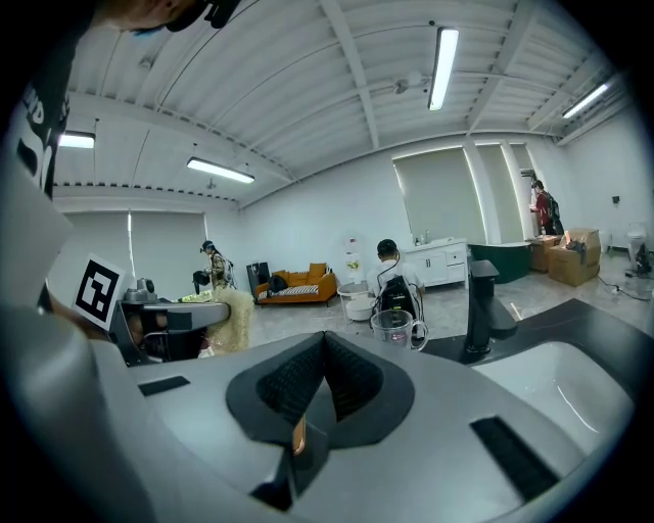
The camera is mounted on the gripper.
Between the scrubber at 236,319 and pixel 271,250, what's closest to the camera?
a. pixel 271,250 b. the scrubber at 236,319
b.
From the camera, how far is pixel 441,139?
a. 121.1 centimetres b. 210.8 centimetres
b.
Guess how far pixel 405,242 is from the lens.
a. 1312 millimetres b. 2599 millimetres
b.
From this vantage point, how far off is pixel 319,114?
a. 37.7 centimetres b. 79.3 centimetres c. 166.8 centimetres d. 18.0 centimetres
c.
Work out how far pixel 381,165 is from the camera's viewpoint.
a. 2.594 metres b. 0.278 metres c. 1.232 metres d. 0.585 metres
a.
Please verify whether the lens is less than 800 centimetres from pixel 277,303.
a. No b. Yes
b.
